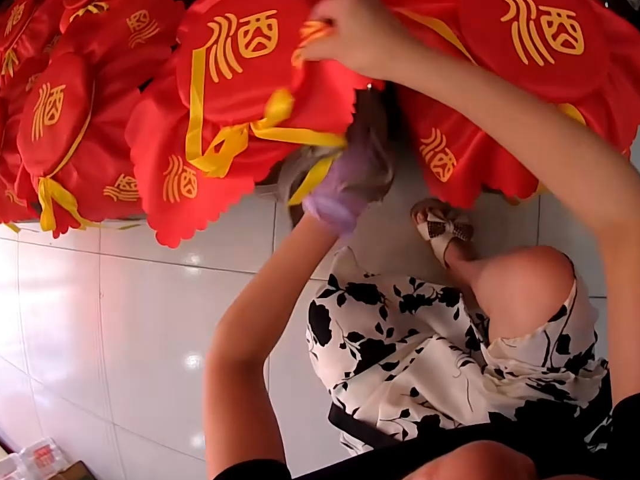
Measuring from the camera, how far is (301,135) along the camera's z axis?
38.8 cm

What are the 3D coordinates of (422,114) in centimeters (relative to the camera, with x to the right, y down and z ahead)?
(12.3, -15.1, 40.6)

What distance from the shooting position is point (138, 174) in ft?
1.50

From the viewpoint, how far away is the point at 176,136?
45.0 centimetres

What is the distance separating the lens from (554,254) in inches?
12.03

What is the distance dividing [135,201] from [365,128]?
379 millimetres

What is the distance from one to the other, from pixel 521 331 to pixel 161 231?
1.500 feet

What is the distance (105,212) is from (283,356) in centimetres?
51.6

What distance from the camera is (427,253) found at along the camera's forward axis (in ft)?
2.72

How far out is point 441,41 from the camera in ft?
1.11

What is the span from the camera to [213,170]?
407 mm

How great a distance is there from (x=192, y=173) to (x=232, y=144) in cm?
9.4

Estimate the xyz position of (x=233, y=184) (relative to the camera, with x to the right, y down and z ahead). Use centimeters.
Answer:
(-10.7, -6.8, 43.7)

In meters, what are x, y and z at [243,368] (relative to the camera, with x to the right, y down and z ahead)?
(-0.081, 0.135, 0.362)

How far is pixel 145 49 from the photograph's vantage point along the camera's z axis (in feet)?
1.59

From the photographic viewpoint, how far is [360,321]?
22.03 inches
